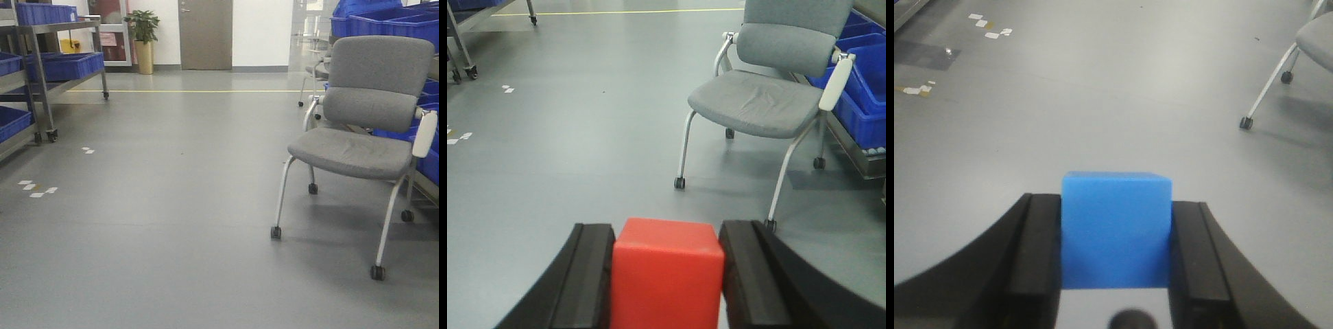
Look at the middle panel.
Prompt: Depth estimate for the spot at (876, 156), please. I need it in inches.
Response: 50.8 in or so.

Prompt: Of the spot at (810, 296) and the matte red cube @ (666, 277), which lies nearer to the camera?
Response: Should be the spot at (810, 296).

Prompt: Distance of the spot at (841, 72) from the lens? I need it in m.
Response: Its depth is about 1.185 m.

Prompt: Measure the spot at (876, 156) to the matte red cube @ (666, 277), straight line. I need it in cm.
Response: It comes to 143.4 cm.

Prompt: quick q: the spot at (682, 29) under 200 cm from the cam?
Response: No

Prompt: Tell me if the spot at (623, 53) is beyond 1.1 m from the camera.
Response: Yes

